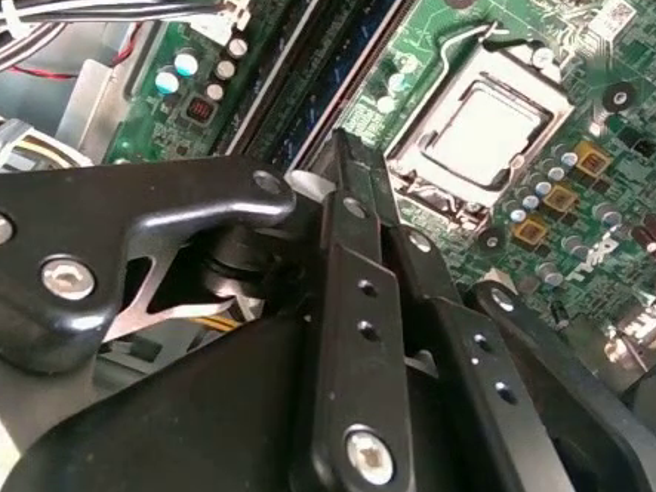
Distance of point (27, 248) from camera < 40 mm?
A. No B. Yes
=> A
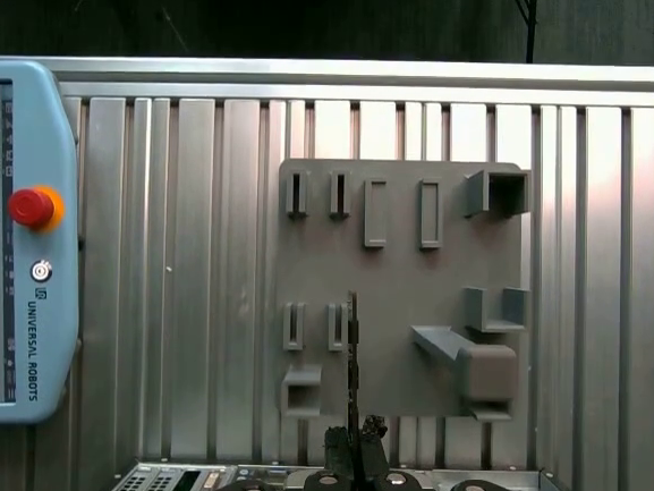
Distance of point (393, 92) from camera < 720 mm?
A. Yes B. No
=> A
